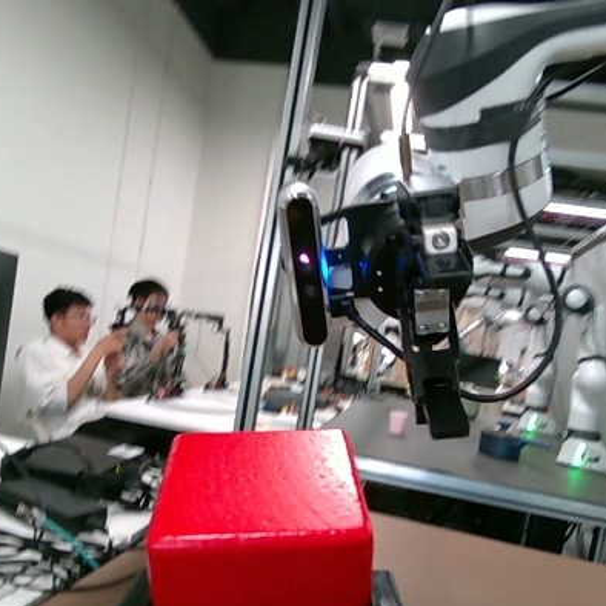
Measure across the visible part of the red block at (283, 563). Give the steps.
Real span: about 5.0 cm
Endpoints: (149, 568), (372, 561)
Apparent span = sqrt((372 - 149)^2 + (568 - 561)^2) = 223 px
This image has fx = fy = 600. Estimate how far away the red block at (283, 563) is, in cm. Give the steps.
Distance = focal length * real span / apparent span = 600 * 5.0 / 223 = 13.5 cm
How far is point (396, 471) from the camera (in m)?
1.863
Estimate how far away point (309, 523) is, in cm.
13.5
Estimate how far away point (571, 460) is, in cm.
242.8
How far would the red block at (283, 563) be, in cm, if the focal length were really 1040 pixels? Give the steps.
Distance = focal length * real span / apparent span = 1040 * 5.0 / 223 = 23.3 cm
